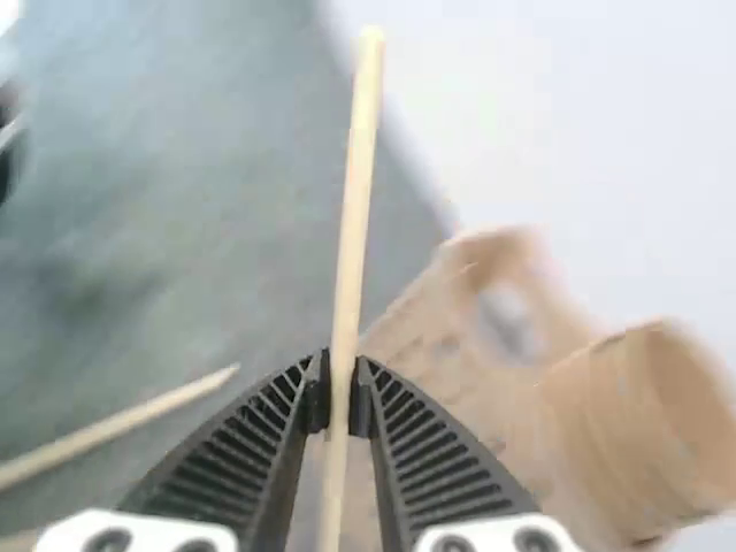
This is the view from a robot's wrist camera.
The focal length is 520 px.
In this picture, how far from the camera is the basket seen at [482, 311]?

19.9 inches, roughly.

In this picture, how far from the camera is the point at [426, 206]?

21.6 inches, roughly.

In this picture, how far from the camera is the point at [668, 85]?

15.7 inches, roughly.

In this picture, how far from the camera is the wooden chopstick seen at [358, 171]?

5.0 inches, roughly.

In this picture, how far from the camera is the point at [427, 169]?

22.6 inches, roughly.

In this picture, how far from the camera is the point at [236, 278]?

14.6 inches, roughly.

